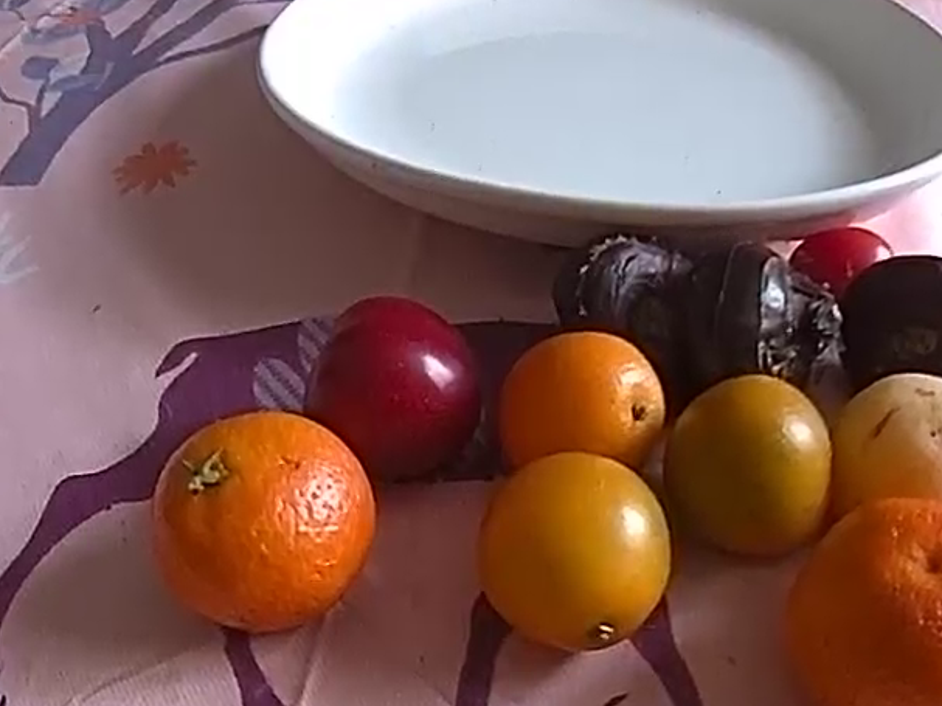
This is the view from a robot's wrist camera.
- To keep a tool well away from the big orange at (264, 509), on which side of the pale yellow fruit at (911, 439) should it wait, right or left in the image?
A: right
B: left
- A: right
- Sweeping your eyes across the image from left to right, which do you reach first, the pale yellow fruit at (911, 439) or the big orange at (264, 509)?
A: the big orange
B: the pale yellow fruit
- A: the big orange
